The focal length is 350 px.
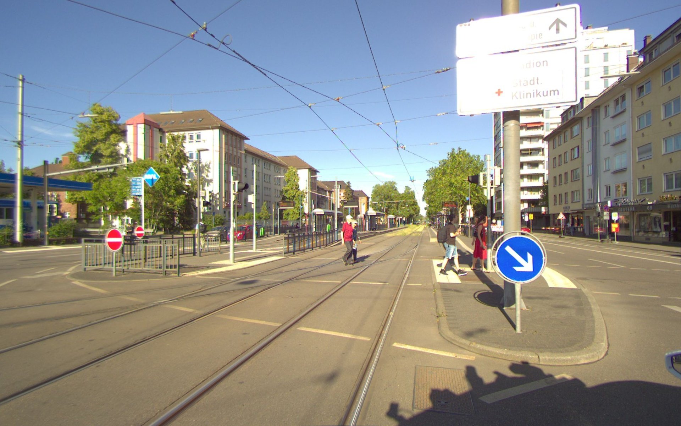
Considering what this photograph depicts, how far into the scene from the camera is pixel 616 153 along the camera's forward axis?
35.9 metres

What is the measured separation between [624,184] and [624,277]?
32.0 m

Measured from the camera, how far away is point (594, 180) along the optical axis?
3919cm

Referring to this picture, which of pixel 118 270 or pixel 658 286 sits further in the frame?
pixel 118 270

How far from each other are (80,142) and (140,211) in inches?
729

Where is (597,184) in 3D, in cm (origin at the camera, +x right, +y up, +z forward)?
(2829, 329, 3887)

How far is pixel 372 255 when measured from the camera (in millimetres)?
14728

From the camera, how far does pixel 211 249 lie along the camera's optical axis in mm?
18318

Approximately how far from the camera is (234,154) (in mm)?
64577

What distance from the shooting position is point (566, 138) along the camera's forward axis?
47.0m

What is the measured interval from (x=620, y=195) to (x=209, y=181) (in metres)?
56.3

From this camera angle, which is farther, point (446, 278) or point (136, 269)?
point (136, 269)

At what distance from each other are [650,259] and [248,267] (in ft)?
51.1

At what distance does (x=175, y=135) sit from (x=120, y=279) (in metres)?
49.8

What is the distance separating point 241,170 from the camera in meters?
67.0

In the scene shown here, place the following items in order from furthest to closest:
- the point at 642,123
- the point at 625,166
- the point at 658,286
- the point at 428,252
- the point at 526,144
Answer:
1. the point at 526,144
2. the point at 625,166
3. the point at 642,123
4. the point at 428,252
5. the point at 658,286

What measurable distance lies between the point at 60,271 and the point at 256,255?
6.31 meters

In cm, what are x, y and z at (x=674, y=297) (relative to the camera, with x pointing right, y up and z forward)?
(646, -153, 680)

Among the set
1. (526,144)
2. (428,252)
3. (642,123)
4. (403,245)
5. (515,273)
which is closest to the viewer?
(515,273)

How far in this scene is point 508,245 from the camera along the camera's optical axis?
4.69 metres

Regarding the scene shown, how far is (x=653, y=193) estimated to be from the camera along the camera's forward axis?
2949cm

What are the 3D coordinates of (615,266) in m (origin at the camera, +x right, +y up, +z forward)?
(9.02, -1.61, 11.56)
